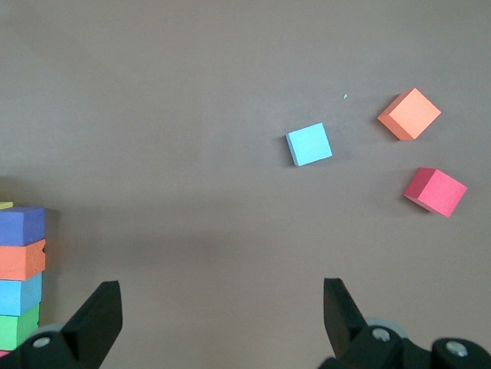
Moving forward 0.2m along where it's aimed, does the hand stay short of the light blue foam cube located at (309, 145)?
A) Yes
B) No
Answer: A
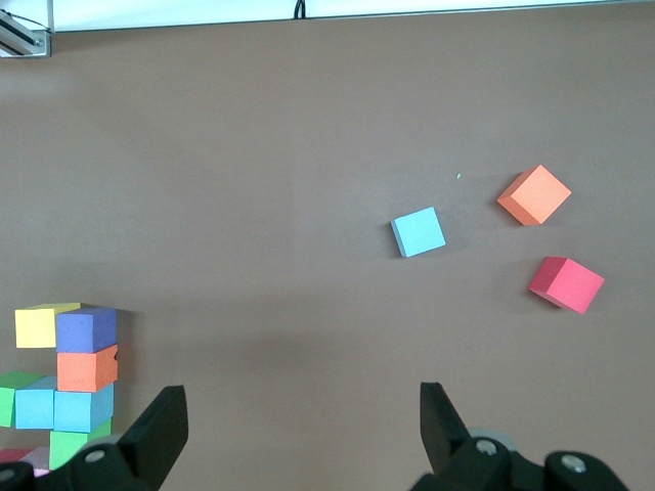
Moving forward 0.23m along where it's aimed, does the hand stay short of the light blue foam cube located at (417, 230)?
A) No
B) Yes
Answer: B
